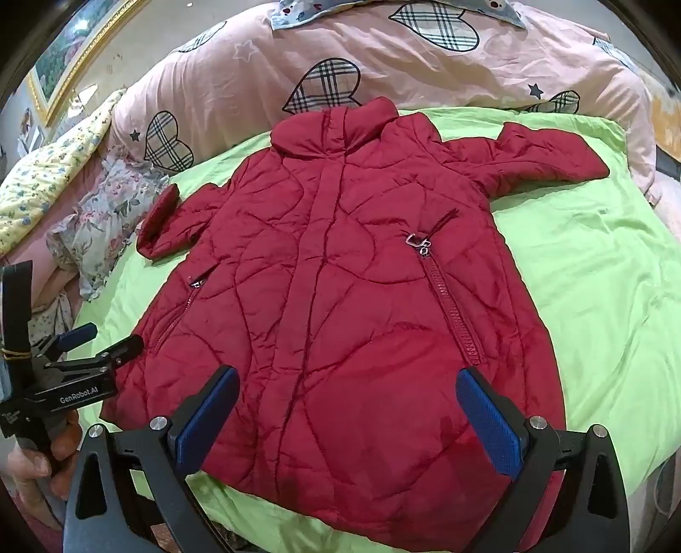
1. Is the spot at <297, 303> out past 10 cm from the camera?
yes
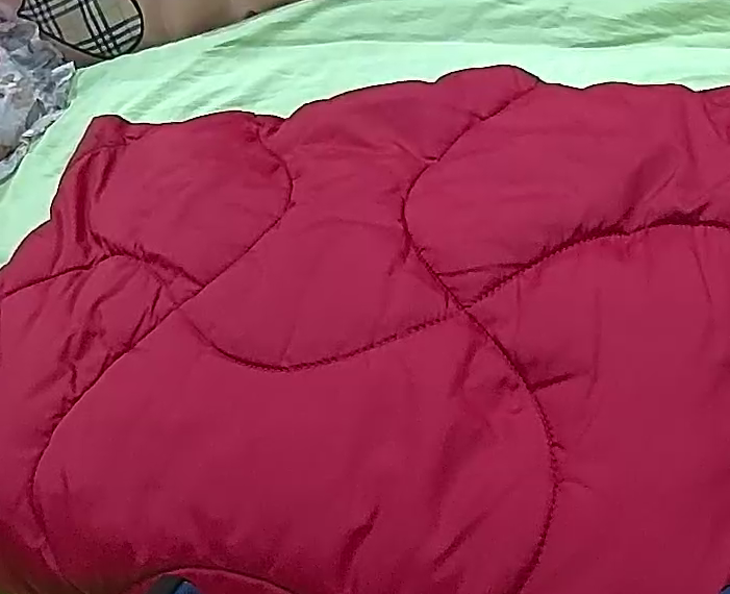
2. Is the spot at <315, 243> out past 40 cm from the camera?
no
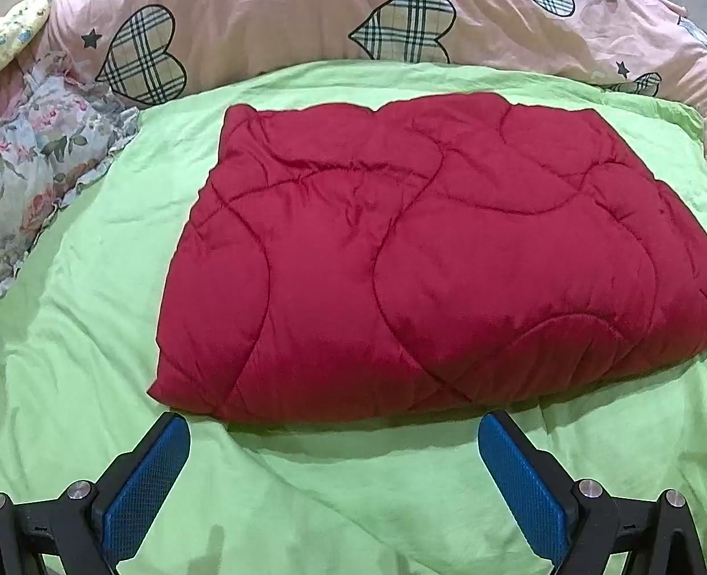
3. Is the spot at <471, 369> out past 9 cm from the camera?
yes
